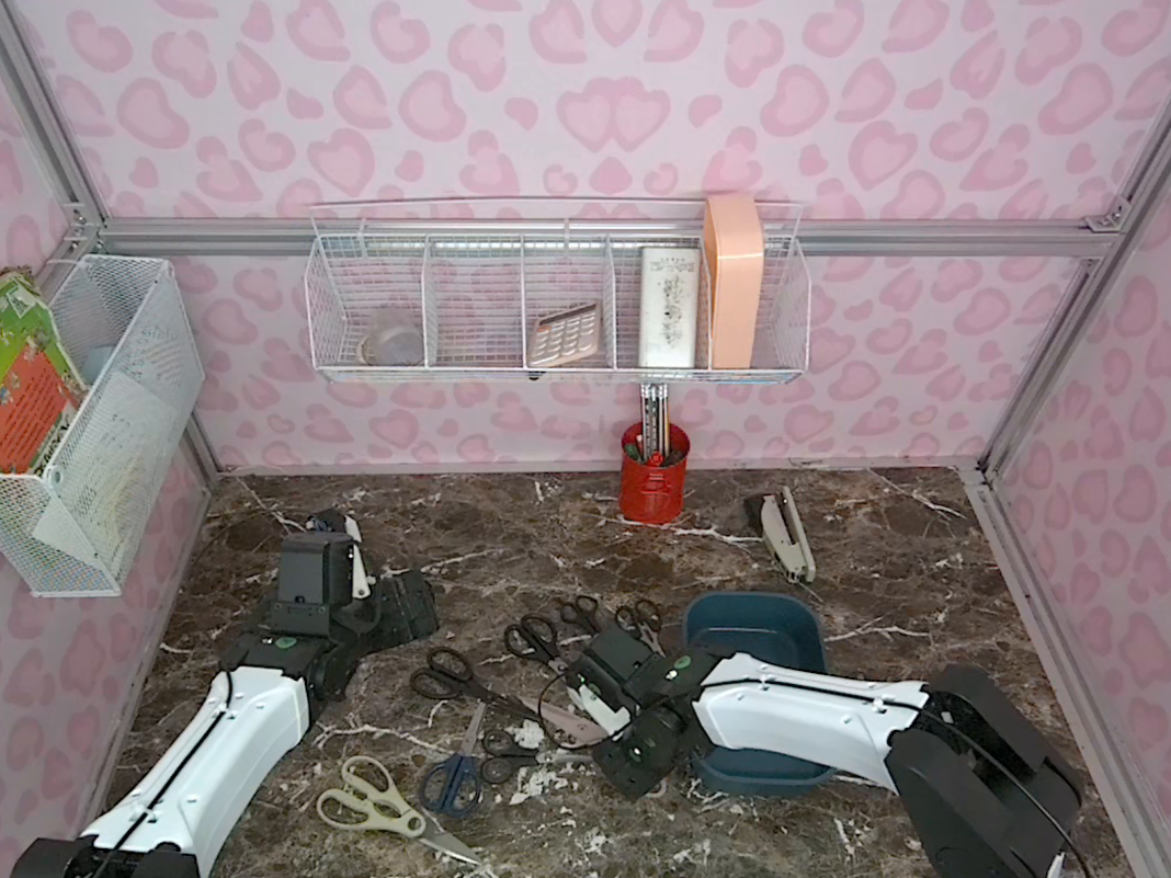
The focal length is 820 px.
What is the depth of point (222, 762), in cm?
51.4
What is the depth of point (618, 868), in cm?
86.3
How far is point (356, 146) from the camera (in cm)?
91.5
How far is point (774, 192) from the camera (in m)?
0.959
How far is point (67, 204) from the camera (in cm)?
91.6
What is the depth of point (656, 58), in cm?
84.9
